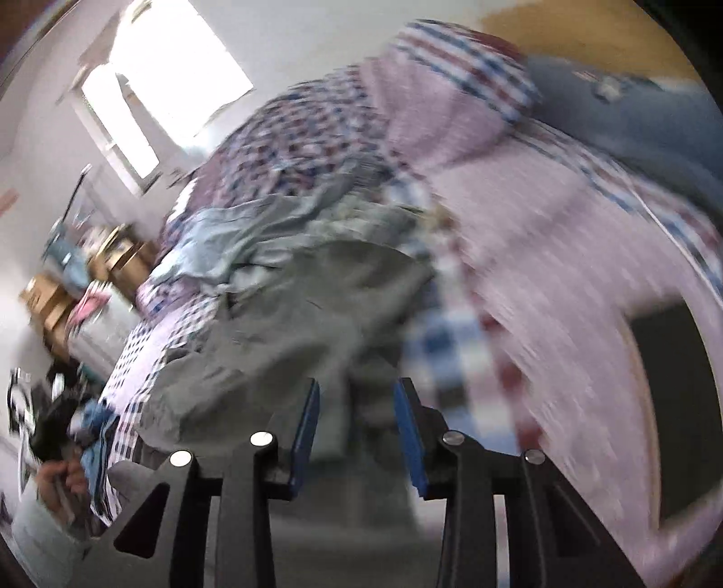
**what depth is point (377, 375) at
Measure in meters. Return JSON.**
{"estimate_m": 0.197}

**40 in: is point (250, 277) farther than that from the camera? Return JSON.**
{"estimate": false}

